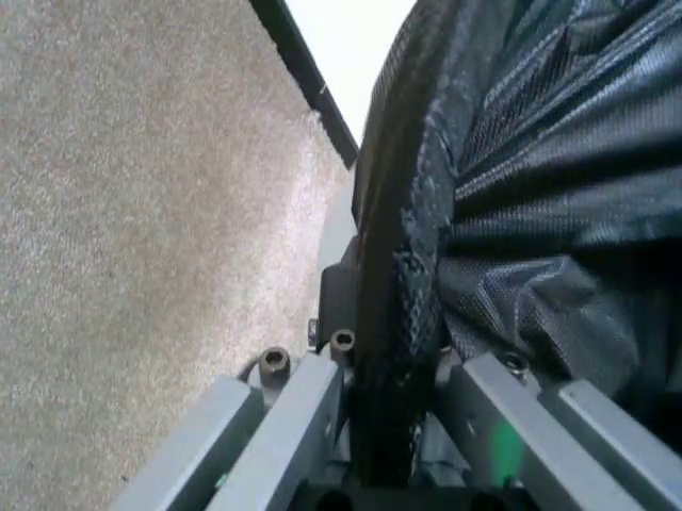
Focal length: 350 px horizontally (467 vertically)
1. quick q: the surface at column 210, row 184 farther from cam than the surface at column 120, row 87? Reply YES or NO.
YES
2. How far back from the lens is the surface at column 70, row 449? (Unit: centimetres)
around 35.0 cm
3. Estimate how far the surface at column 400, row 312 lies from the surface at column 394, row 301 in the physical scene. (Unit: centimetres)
around 0.2 cm
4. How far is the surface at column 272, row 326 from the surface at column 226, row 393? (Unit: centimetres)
around 54.6 cm
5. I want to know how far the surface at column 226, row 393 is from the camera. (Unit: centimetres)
around 7.9 cm
